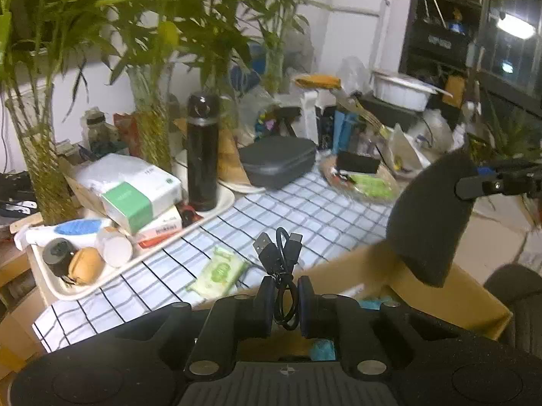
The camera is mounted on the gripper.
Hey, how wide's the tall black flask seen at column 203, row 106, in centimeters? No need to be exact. 6
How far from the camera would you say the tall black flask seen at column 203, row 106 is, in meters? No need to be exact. 0.46
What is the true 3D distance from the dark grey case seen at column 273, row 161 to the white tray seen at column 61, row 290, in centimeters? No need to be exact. 51
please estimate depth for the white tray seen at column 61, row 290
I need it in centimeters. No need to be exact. 34
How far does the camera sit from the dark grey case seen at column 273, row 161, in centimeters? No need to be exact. 63
